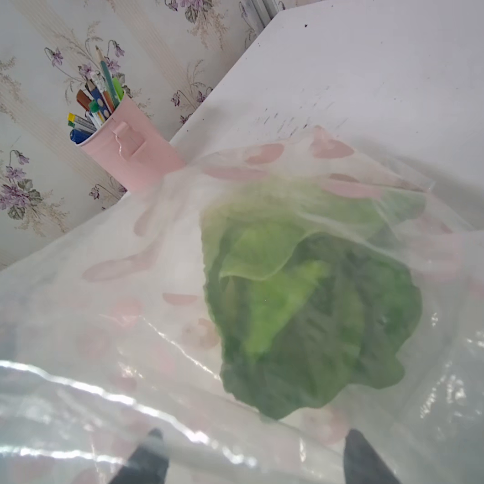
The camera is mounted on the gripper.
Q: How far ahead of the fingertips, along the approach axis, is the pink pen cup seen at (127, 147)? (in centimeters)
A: 35.1 centimeters or so.
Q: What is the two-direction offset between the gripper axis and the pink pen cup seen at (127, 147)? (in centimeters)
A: Move 16.0 centimeters left and 4.6 centimeters up.
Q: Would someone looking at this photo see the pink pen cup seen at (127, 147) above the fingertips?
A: Yes.
